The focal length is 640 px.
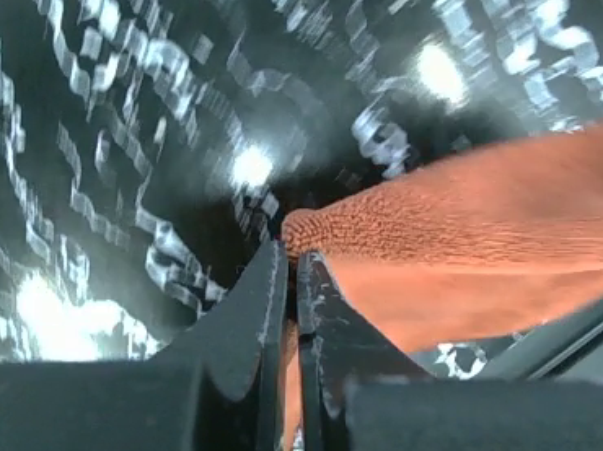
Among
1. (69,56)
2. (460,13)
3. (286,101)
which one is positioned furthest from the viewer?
(460,13)

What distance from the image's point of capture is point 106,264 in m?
0.40

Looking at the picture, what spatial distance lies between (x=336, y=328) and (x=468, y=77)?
0.40 meters

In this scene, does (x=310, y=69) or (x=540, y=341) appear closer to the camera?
(x=310, y=69)

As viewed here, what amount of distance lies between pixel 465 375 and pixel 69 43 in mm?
350

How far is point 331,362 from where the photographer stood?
79 mm

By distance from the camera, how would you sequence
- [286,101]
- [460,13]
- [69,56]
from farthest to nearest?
[460,13] > [286,101] > [69,56]

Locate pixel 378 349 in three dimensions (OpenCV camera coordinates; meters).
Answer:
(0.011, 0.017, 0.088)

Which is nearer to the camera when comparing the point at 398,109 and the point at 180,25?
the point at 180,25

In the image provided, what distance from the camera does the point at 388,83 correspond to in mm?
440

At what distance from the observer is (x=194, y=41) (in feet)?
1.33

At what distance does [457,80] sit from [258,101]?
0.15 meters

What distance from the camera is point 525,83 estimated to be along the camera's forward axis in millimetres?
467

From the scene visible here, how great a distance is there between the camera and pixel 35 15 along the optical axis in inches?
15.01

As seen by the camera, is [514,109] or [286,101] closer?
[286,101]

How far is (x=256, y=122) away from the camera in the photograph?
0.42 m

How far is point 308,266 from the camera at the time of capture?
0.404 ft

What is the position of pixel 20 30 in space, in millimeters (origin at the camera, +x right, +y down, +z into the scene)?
(-173, -120, 380)

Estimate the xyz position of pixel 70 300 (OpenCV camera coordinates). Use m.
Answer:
(-0.142, 0.046, 0.396)

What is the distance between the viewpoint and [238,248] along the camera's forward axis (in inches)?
16.53

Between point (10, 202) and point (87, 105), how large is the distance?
75 millimetres

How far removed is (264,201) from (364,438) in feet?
1.28

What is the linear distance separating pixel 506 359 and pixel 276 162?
223mm
